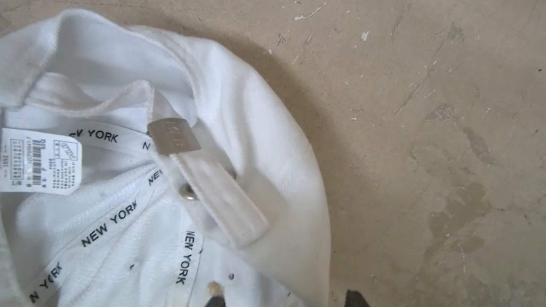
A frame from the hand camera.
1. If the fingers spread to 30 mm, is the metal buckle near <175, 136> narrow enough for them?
yes
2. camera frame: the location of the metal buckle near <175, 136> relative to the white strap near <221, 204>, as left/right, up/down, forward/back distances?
left by 26 mm, up by 28 mm, forward by 16 mm
